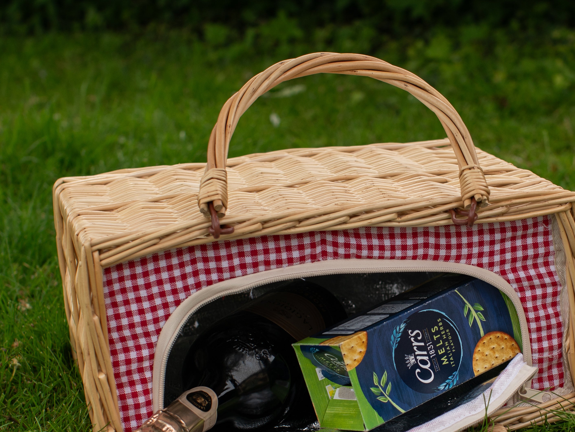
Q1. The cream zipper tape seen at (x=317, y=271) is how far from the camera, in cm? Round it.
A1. 66 cm

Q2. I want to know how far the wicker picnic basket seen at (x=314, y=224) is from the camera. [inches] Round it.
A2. 25 in

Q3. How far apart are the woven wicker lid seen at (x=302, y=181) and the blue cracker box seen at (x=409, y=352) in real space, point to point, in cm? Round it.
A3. 15 cm

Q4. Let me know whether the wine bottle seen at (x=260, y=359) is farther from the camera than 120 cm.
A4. nope

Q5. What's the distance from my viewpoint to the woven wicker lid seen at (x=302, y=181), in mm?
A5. 718 mm

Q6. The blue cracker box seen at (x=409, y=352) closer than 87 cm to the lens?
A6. yep

